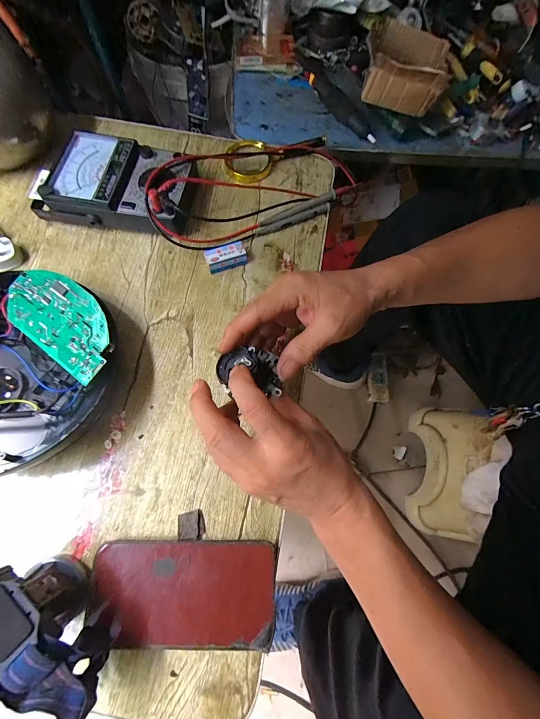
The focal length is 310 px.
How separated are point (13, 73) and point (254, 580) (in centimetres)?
64.8

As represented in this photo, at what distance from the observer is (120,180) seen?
0.386 metres

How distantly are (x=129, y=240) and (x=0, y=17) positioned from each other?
15.38 inches

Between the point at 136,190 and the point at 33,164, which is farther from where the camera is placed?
the point at 33,164

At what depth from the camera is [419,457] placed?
77.9 centimetres

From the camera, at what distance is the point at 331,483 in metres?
0.246

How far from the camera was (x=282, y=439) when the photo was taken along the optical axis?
9.00 inches

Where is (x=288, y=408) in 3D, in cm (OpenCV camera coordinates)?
(1.7, 4.4, 28.1)

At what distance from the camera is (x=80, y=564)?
0.296m

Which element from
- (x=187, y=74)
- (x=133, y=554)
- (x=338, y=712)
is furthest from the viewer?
(x=187, y=74)

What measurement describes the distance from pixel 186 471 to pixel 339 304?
0.226 metres

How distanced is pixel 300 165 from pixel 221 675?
0.598 meters

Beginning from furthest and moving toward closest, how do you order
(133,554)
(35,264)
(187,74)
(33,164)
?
1. (187,74)
2. (33,164)
3. (35,264)
4. (133,554)

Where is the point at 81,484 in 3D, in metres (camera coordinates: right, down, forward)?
(-0.191, 0.126, 0.318)

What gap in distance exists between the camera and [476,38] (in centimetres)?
55.0

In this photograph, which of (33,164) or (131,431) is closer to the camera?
(131,431)

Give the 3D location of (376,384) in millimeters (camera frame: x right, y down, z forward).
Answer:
(282, 67, 829)

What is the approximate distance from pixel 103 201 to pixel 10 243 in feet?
0.424

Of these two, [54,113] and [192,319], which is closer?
[192,319]

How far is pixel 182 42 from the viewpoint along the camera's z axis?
2.120 ft

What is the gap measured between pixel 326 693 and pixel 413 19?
1013 millimetres

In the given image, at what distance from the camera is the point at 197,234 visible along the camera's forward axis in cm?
42.1

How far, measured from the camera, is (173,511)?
0.314 m
